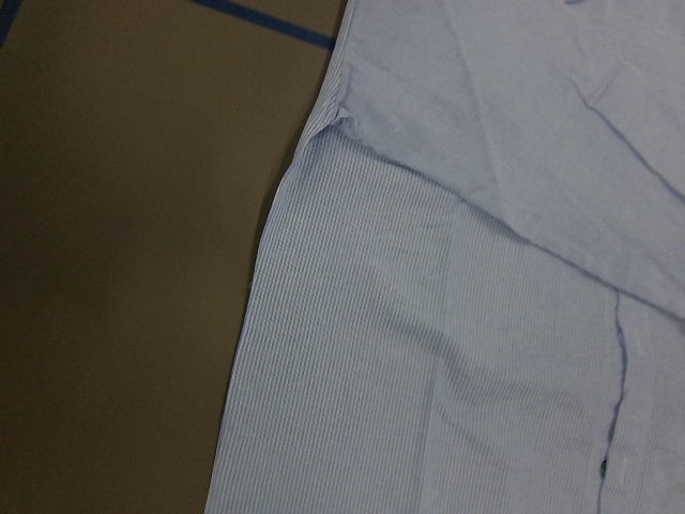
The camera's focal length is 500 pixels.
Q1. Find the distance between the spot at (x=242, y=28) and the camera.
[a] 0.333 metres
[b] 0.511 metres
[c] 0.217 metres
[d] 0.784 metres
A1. [a] 0.333 metres

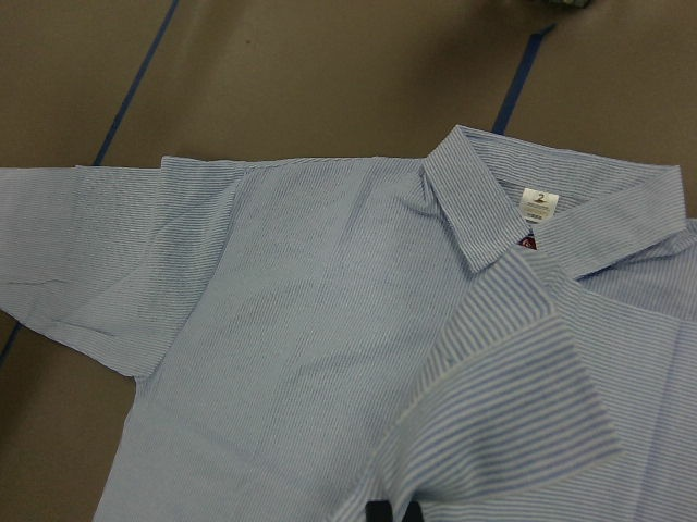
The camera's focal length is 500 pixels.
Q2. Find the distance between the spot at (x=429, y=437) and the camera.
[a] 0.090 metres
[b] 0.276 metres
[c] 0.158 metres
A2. [c] 0.158 metres

